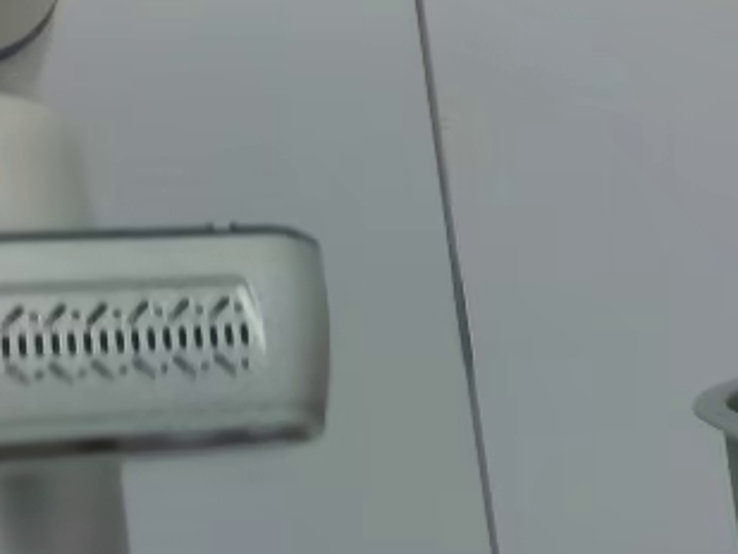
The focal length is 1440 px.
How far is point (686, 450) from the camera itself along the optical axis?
2.484ft

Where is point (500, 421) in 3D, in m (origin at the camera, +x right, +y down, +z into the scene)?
(0.067, 0.074, 0.741)

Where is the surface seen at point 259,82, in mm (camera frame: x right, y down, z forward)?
(-53, -92, 698)

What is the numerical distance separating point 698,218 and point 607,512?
0.158 m

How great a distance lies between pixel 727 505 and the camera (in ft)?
2.506

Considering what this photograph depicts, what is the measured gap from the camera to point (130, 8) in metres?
0.685

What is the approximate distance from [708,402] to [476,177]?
29.8cm

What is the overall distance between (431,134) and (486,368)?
0.121m

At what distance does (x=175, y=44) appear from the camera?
690 mm

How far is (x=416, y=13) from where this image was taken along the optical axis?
0.703m

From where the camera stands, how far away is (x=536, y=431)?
0.745m

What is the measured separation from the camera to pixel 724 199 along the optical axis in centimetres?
73.8

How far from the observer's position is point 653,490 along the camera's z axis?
758 mm

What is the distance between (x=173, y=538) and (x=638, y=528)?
0.244 m

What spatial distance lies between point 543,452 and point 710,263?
12.6 centimetres

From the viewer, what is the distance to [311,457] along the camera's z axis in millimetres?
731

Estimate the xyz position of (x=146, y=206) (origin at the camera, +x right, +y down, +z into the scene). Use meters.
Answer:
(-0.107, -0.034, 0.700)

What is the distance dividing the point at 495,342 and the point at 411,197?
86 mm
